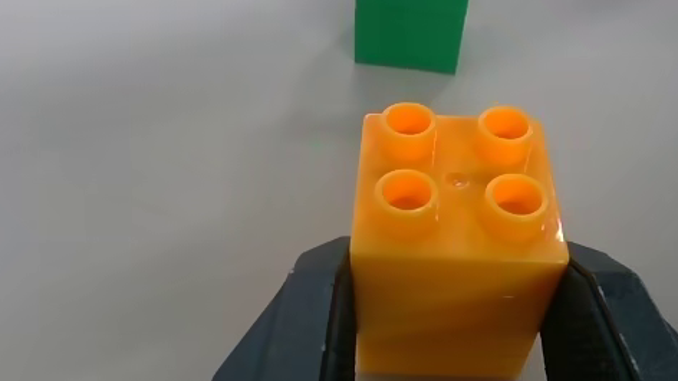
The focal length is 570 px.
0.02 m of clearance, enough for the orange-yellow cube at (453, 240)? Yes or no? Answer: No.
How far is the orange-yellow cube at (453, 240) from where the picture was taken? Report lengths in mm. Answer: 85
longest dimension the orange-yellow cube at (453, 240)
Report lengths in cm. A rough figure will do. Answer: 5
